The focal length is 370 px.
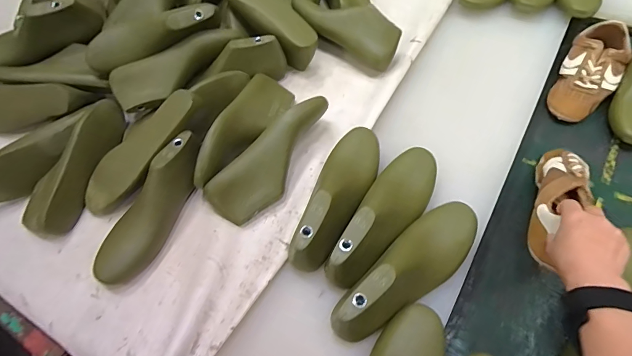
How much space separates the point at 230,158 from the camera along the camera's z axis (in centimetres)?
59.8

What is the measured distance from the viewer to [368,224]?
0.472 m

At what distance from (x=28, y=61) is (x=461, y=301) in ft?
2.908

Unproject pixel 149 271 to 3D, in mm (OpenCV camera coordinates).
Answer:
(-251, 141, 555)

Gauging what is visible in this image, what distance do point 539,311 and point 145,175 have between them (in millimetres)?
620

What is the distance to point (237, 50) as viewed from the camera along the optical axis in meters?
0.675

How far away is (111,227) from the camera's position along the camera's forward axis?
0.569 meters

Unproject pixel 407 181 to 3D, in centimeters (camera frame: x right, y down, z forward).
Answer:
(13.9, 0.5, 55.9)

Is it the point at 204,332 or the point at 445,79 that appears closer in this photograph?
the point at 204,332

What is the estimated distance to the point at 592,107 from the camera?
2.231 feet

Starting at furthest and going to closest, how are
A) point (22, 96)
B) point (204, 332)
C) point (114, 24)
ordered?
1. point (114, 24)
2. point (22, 96)
3. point (204, 332)

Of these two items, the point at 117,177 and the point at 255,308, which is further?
the point at 117,177

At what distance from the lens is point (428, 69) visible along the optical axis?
2.363ft

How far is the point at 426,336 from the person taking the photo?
445 millimetres

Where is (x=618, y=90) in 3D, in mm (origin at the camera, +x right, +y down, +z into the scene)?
(573, -165, 696)

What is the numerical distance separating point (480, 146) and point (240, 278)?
17.77 inches

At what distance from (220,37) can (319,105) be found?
25.2 centimetres

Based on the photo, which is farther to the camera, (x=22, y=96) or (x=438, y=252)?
(x=22, y=96)

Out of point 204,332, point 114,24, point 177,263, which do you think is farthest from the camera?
point 114,24

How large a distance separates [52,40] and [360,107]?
1.960 feet

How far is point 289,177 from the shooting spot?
2.050 ft

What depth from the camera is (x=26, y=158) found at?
23.99 inches

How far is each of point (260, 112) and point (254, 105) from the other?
1.6cm
